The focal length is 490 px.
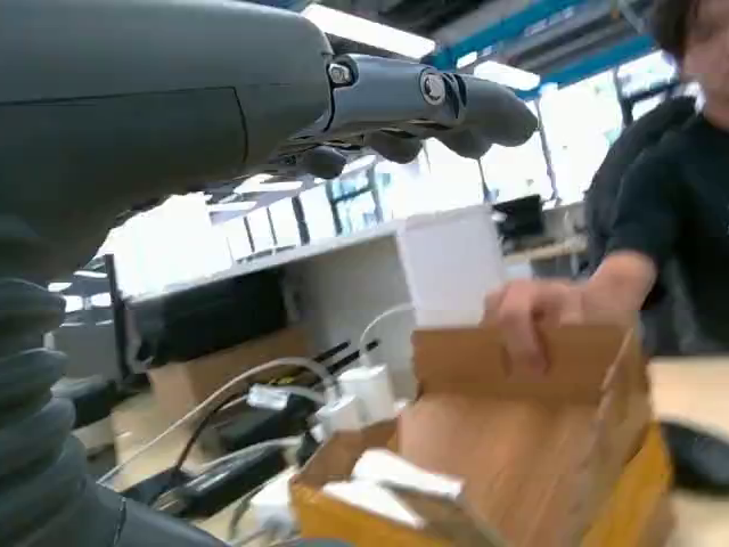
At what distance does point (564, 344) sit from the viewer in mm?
329

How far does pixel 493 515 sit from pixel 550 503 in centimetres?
3.7

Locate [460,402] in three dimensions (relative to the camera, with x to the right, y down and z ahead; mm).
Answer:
(79, 106, 394)

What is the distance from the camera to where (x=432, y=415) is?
1.310 ft

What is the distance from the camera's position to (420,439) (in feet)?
1.257

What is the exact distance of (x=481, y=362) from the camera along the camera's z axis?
37.6cm

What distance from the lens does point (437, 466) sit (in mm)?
355

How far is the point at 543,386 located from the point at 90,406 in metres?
0.558

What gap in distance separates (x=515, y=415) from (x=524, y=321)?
0.072 metres

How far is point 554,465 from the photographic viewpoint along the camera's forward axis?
0.303 meters

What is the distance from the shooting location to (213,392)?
0.776 meters

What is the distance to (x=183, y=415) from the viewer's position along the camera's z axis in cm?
79.7

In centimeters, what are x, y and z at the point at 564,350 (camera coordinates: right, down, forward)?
(13.9, 5.4, 32.9)

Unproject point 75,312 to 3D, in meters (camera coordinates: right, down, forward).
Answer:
(-0.692, 0.095, 1.238)

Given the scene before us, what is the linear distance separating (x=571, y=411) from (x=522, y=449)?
4.4 cm

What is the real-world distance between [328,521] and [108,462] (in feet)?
1.574

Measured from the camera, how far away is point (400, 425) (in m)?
0.408
